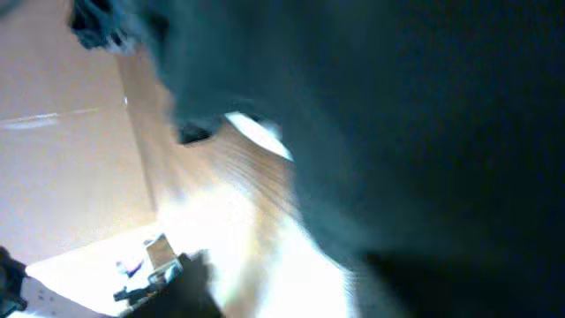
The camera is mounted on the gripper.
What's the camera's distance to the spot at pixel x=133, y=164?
Looks like 87.4 centimetres.
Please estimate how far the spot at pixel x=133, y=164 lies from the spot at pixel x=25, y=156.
Looks like 25.2 centimetres.
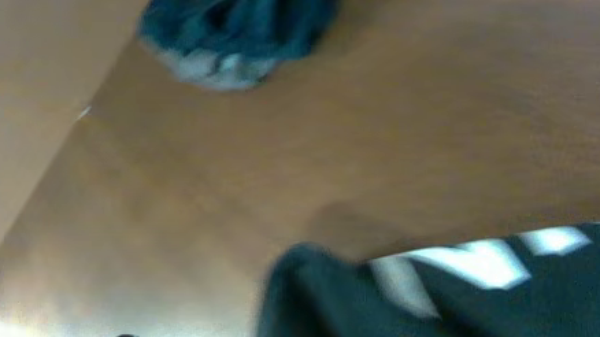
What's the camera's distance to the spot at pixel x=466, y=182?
Looks like 29.1 centimetres.
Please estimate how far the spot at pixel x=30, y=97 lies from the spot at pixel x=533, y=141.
Looks like 71.1 centimetres.
